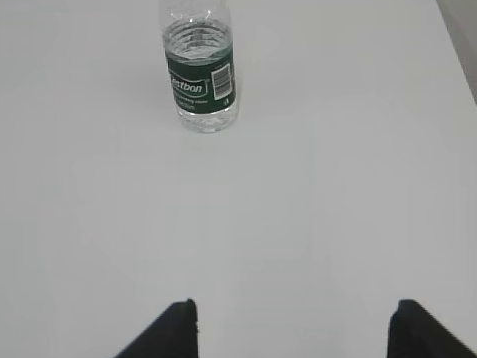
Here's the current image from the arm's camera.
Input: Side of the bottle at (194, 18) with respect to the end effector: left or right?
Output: left
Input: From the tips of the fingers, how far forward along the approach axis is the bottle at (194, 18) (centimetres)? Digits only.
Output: 30.6
